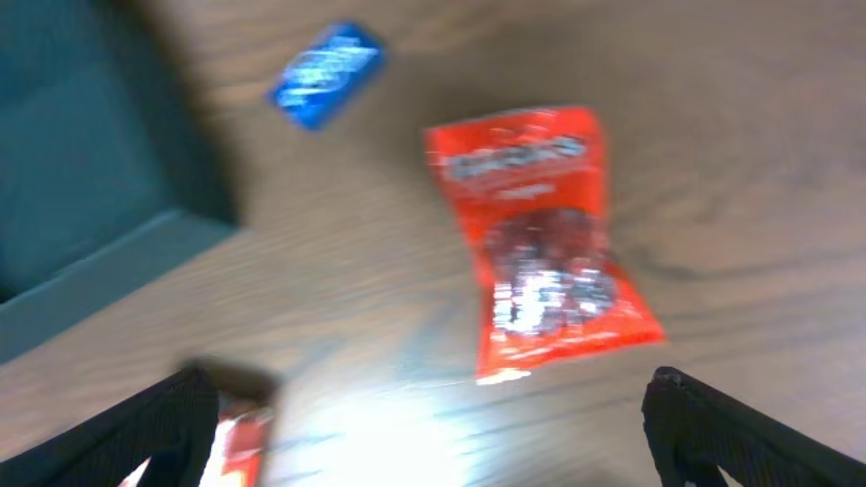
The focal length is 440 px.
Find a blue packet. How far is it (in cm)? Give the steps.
Location: (326, 73)
Opposite edges: (285, 115), (370, 33)
Span in pixels = √((370 − 285)² + (115 − 33)²) = 118 px
Real span ≈ 8.1 cm
Distance = focal length × real span ÷ span in pixels = 440 × 8.1 ÷ 118 = 30.2 cm
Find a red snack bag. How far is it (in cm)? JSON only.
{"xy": [541, 244], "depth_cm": 26.1}
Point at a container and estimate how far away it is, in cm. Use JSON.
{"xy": [81, 203], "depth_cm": 32.4}
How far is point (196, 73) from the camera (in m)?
0.331
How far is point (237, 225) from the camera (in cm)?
30.4
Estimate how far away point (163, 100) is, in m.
0.298
